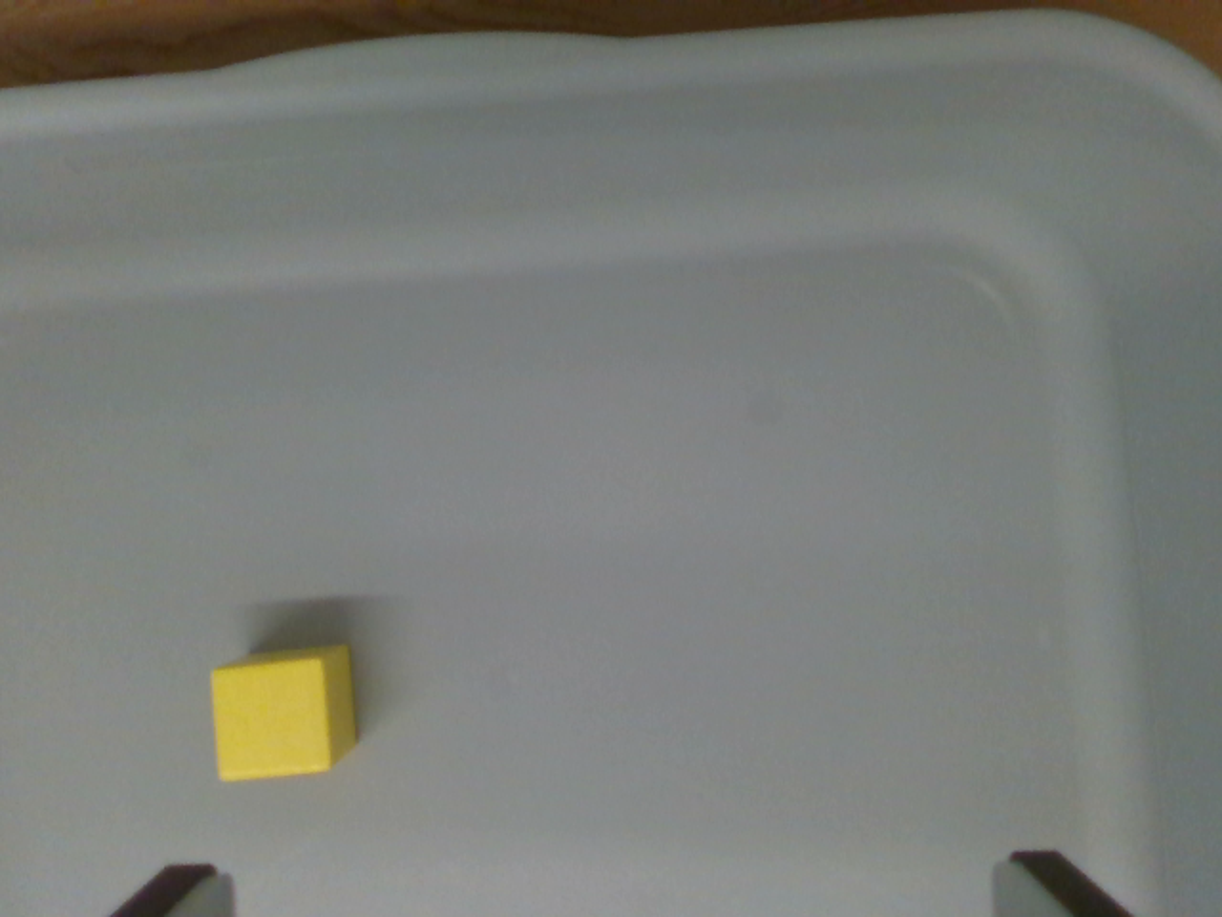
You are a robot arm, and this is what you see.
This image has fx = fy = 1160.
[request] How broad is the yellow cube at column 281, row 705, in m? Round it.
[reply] 0.05
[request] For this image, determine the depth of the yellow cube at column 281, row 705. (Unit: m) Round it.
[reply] 0.45
